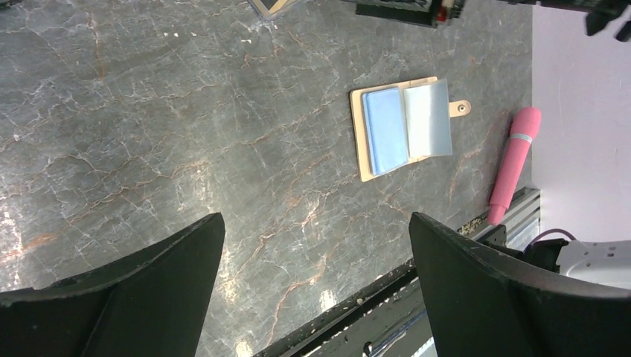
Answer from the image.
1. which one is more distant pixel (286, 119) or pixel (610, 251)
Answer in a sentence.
Pixel (610, 251) is the more distant one.
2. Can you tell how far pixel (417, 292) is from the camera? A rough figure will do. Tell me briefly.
Around 47 centimeters.
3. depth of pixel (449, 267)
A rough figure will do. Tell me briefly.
Depth: 10 centimeters.
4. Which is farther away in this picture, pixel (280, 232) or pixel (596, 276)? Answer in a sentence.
Pixel (596, 276) is farther.
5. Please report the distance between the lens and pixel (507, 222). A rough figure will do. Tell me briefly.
65 centimeters.
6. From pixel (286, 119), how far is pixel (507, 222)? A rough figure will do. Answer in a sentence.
It's about 56 centimeters.
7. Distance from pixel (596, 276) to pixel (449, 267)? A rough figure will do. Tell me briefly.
Roughly 44 centimeters.
